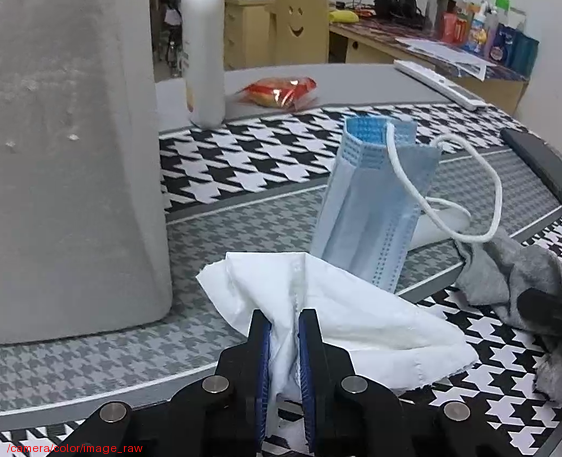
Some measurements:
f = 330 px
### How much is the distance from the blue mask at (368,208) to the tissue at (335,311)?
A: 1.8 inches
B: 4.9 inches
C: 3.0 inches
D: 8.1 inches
A

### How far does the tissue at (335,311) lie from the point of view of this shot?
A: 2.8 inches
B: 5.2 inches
B

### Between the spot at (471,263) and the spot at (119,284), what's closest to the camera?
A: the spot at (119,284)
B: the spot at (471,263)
A

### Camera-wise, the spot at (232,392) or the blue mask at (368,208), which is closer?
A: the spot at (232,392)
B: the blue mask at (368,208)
A

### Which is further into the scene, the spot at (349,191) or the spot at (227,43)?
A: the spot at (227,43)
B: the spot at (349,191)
A

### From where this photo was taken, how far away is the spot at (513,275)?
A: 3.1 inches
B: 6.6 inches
B

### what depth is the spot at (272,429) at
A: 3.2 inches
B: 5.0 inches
B

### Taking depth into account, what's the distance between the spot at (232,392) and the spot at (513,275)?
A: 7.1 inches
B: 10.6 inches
A

